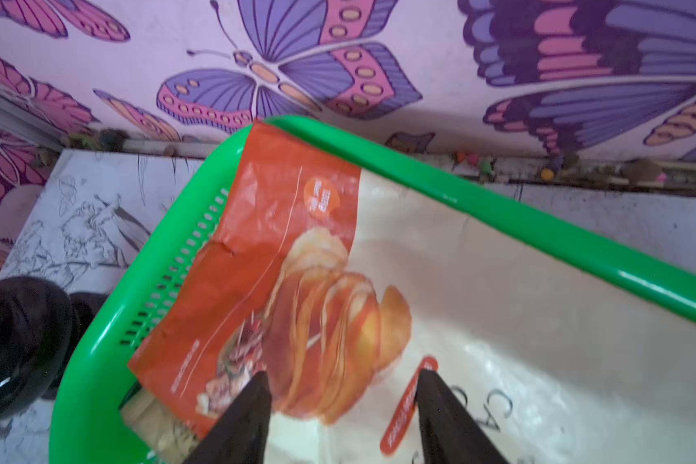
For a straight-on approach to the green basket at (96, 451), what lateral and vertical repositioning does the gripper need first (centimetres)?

15.5 cm left, 10.2 cm down

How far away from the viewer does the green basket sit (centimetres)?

17.1 cm

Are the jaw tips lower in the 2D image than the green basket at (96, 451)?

no

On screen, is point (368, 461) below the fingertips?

yes

